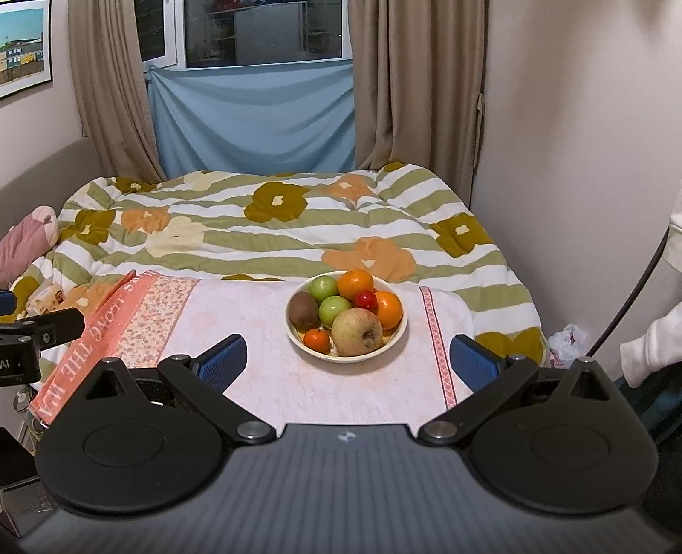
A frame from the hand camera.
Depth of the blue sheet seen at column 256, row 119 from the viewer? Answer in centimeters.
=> 151.1 cm.
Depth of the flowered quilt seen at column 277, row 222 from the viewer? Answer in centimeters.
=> 109.9 cm.
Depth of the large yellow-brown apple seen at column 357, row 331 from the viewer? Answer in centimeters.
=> 42.3 cm.
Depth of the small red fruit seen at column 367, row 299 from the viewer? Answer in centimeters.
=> 47.0 cm.
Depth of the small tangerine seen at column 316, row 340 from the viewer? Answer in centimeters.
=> 45.4 cm.
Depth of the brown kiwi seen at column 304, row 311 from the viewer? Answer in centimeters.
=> 49.3 cm.
